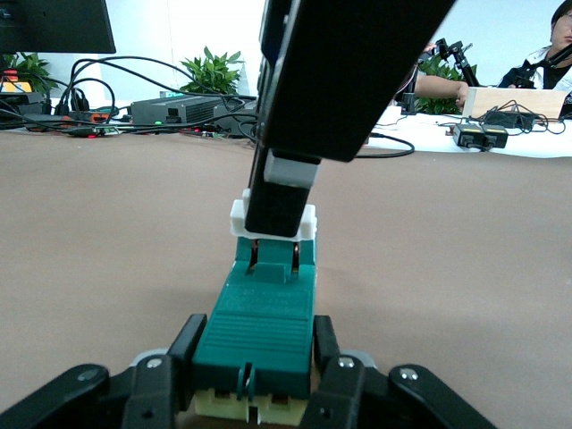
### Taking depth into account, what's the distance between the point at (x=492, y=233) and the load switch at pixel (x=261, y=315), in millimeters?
243 millimeters.

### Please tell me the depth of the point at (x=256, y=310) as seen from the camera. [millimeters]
147 millimeters.

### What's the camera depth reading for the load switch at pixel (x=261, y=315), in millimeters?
144 millimeters.

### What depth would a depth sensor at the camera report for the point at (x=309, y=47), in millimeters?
94 millimeters.

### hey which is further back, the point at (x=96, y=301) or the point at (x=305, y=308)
The point at (x=96, y=301).

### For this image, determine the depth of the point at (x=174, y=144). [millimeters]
588 millimeters.

